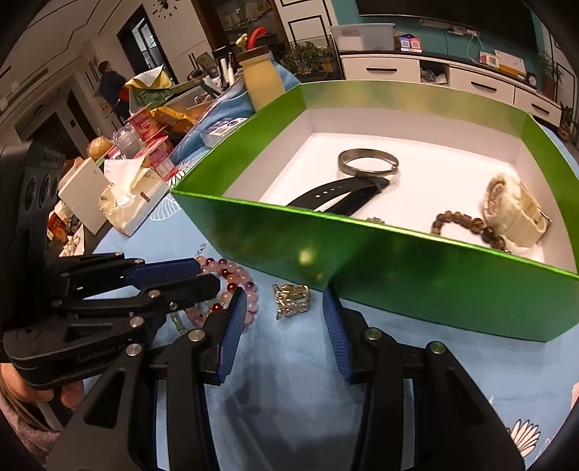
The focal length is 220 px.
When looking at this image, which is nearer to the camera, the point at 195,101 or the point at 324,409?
the point at 324,409

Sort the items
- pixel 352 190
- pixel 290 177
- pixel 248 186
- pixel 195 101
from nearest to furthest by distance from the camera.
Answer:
pixel 352 190 → pixel 248 186 → pixel 290 177 → pixel 195 101

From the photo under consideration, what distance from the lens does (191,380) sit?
2.11 inches

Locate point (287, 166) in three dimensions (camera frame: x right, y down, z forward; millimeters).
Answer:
(1, -76, 235)

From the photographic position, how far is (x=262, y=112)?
0.18 m

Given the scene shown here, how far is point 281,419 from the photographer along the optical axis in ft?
0.30

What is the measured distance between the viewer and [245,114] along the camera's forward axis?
38.8 cm

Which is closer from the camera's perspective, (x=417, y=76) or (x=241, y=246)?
(x=241, y=246)

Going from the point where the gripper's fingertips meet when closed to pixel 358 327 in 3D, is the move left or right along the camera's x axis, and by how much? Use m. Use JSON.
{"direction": "right", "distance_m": 0.029}

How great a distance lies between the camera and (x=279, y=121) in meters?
0.21

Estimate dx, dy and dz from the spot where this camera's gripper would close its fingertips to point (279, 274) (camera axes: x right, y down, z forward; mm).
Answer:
(-6, -12, 13)

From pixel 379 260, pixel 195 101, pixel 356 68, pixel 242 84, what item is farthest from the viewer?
pixel 356 68

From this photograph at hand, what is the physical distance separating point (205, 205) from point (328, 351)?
10.6 centimetres

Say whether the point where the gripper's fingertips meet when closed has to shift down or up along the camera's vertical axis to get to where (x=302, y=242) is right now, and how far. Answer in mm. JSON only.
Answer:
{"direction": "up", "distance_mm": 33}

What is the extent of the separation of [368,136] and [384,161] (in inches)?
2.10

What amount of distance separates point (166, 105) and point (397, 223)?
58.9cm

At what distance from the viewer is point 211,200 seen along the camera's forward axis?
0.11 m

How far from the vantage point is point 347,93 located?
204 millimetres

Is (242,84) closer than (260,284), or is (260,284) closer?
(260,284)

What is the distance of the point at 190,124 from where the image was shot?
388mm

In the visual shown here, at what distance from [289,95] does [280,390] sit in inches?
10.38

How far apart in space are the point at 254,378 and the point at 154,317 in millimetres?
68

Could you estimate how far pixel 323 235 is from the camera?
0.09 m

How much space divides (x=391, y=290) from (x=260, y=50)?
16.11 inches

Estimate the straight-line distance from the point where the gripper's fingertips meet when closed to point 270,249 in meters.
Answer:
0.03

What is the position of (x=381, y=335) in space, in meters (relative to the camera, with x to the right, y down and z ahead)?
(0.037, 0.039, 0.075)

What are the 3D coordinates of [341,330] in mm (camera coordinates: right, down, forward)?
(22, 38, 83)
